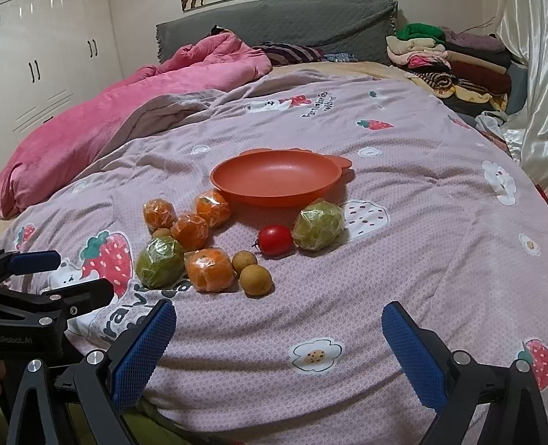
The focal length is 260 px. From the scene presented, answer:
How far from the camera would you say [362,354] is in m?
0.152

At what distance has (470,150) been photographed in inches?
13.39

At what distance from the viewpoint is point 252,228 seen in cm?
26.6

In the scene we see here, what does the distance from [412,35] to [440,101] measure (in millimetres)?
1078

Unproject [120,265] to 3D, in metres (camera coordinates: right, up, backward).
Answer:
(-0.170, -0.046, -0.242)

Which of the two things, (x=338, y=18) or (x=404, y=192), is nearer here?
(x=404, y=192)

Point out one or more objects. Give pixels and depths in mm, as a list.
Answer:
- pink blanket (116, 126): 464 mm
- empty orange plate (277, 176): 327 mm
- lilac quilt (406, 250): 207 mm
- red tomato (276, 240): 234 mm

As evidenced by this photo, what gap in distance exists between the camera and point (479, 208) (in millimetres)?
243

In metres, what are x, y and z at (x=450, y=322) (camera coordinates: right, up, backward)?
(0.139, -0.077, -0.153)

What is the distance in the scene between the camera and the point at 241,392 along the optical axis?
15.3 cm

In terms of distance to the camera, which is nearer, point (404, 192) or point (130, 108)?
point (404, 192)

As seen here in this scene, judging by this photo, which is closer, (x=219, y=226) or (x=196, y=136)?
(x=219, y=226)

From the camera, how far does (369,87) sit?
2.353ft

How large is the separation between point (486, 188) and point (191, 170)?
0.437 metres

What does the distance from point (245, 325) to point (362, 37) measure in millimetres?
2171

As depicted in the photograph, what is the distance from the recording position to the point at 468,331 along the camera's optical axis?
0.475 feet

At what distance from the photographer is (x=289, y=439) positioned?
0.137 meters

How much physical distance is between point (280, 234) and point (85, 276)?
232 mm
